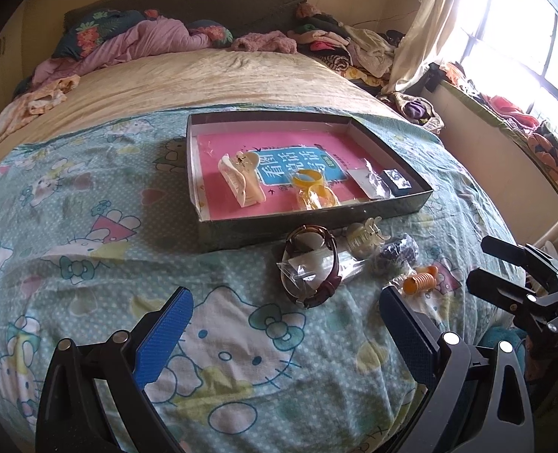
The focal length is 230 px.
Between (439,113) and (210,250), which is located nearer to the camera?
(210,250)

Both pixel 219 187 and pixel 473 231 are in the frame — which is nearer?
pixel 219 187

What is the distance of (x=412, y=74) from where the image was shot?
4.047ft

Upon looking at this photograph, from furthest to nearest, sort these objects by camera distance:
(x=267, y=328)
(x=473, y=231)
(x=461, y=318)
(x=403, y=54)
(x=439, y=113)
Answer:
(x=439, y=113)
(x=403, y=54)
(x=473, y=231)
(x=461, y=318)
(x=267, y=328)

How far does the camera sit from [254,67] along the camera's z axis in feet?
2.392

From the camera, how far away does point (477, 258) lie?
0.821 ft

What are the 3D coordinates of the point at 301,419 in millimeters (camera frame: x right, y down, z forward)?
(16, 140, 123)

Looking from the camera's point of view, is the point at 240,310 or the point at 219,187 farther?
the point at 219,187

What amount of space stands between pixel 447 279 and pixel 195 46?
60.49 inches

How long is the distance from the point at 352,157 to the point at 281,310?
0.273 metres

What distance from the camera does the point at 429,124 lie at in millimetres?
1205

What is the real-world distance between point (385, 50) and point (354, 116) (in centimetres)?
149.3

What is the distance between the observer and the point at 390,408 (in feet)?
0.435

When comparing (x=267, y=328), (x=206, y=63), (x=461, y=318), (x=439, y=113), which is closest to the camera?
(x=267, y=328)

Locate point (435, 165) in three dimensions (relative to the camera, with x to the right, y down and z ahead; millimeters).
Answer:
(360, -142, 429)

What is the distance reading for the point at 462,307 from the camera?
19.4cm

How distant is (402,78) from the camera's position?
50.12 inches

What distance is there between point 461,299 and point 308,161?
272 mm

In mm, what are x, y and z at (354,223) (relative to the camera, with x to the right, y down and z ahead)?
(82, -4, 239)

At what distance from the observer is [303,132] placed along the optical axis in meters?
0.374

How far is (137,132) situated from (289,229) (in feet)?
1.029

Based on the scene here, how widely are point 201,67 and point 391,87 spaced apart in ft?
4.601

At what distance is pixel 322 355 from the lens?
155 mm
